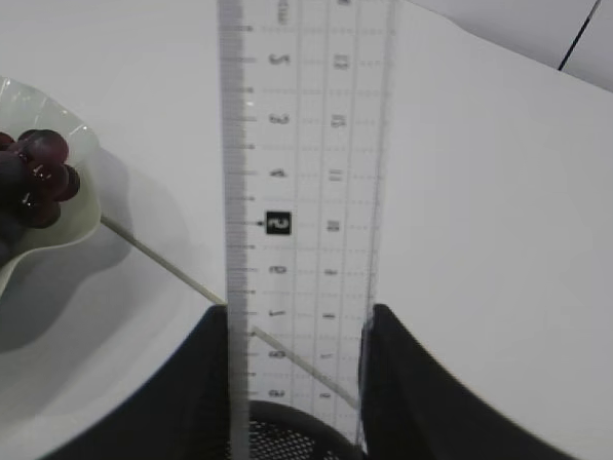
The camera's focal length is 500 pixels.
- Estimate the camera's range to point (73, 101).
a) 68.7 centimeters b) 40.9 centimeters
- b
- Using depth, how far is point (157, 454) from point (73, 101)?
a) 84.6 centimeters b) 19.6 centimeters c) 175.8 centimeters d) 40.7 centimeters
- d
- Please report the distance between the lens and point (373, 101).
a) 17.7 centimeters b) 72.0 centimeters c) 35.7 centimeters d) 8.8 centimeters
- d
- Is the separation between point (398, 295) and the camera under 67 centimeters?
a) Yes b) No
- a
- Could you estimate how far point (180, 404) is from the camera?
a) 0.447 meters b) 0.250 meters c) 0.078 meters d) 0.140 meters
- c
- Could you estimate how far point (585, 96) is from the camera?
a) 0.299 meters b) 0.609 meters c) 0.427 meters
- b
